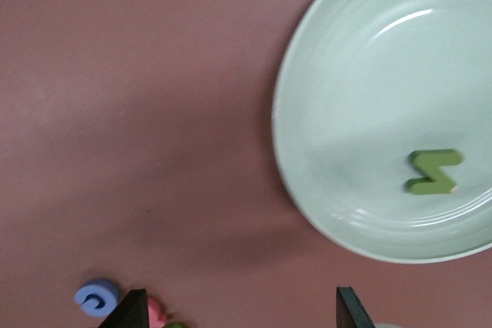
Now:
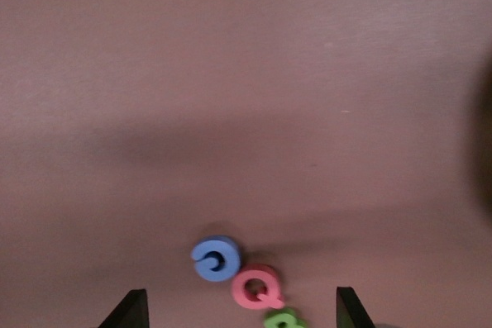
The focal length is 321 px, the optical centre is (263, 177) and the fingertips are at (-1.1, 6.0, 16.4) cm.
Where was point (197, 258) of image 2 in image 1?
[81, 301]
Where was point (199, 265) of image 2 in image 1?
[84, 306]
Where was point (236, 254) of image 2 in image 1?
[111, 293]
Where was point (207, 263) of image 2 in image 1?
[90, 304]
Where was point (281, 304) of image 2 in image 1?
[163, 323]
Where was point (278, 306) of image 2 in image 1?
[161, 326]
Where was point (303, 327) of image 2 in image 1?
out of view
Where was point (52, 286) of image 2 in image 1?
out of view
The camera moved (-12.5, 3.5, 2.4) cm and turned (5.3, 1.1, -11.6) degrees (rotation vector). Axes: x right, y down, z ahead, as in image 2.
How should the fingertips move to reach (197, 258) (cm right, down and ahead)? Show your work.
Match in image 1: (81, 301)
Lens distortion: small
With the camera's turn undone = (81, 301) rotated by (-5.3, -1.1, 11.6) degrees = (41, 296)
Disparity in x = 41 - 197 = -156 px
Pixels from centre = 41 - 263 = -222 px
Depth = (focal length · move right - pixels from centre · move ahead) / disparity = (321 · (-12.5) - (-222) · 2.4) / (-156) = (-4012.5 - (-532.8)) / (-156) = -3479.7 / (-156) = 22.3 cm
Right of the camera = (x - centre x) · depth / focal length = (197 - 263) · 22.3 / 321 = -4.6 cm
Down from the camera = (y - centre y) · depth / focal length = (258 - 177) · 22.3 / 321 = 5.6 cm
From the fingertips = (right, down, depth) - fingertips = (-4.6, 5.6, 22.3) - (-1.1, 6.0, 16.4) = (-3.5, -0.4, 5.9) cm
Between the fingers? no
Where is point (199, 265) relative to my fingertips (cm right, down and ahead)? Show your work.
Match in image 1: (84, 306)
Lens distortion: small
With the camera's turn undone = (84, 306) rotated by (-5.3, -1.1, 11.6) degrees = (42, 301)
Disparity in x = 42 - 199 = -157 px
Pixels from centre = 42 - 263 = -221 px
Depth = (focal length · move right - pixels from centre · move ahead) / disparity = (321 · (-12.5) - (-221) · 2.4) / (-157) = (-4012.5 - (-530.4)) / (-157) = -3482.1 / (-157) = 22.2 cm
Right of the camera = (x - centre x) · depth / focal length = (199 - 263) · 22.2 / 321 = -4.4 cm
Down from the camera = (y - centre y) · depth / focal length = (265 - 177) · 22.2 / 321 = 6.1 cm
From the fingertips = (right, down, depth) - fingertips = (-4.4, 6.1, 22.2) - (-1.1, 6.0, 16.4) = (-3.3, 0.1, 5.8) cm
Between the fingers? no
